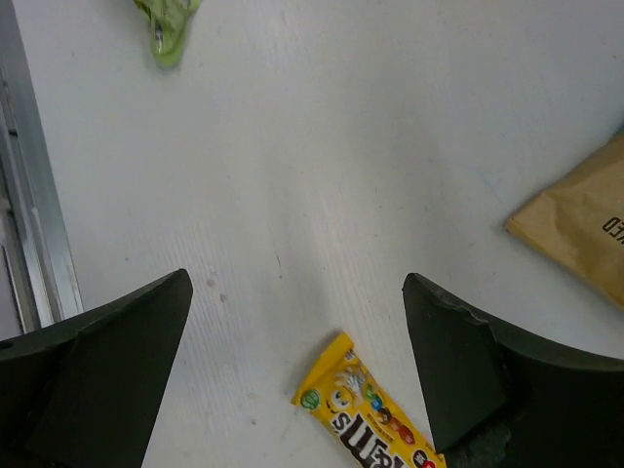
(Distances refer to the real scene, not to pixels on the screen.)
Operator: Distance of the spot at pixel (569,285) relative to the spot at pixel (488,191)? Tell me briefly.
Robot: I get 10 cm.
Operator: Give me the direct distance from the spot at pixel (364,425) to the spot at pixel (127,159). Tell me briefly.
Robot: Looks like 27 cm.
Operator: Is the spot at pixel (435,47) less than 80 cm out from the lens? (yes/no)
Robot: Yes.
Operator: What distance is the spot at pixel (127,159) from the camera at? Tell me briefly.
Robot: About 30 cm from the camera.
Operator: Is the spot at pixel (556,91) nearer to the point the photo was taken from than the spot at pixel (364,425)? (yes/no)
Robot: No.
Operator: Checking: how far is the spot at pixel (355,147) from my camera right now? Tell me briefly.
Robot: Its depth is about 31 cm.
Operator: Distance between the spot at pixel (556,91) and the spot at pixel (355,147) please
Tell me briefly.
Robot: Somewhere around 18 cm.
